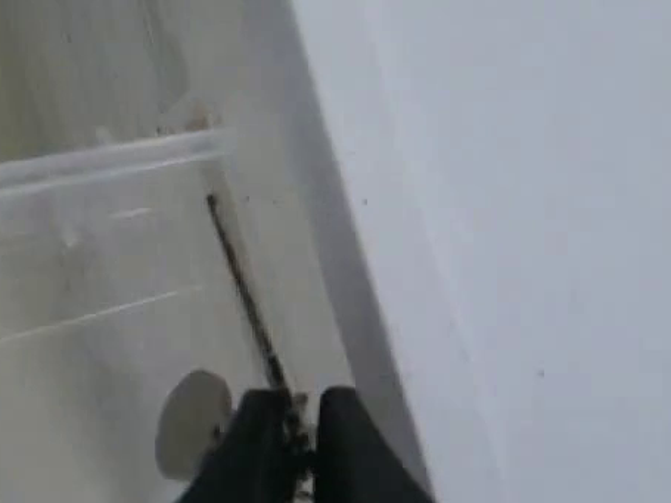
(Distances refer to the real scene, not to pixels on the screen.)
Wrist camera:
* **the spot at (603, 5) ↔ the spot at (555, 180) distance:** 0.066 meters
* **the spot at (569, 143) ↔ the spot at (192, 44) distance:** 0.114 meters
* **the spot at (559, 400) ↔ the spot at (400, 283) distance:** 0.059 meters
* **the spot at (471, 432) camera range:** 0.169 meters
* **the spot at (569, 143) depth value:** 0.211 meters
* **the spot at (400, 283) distance from lens:** 0.163 meters
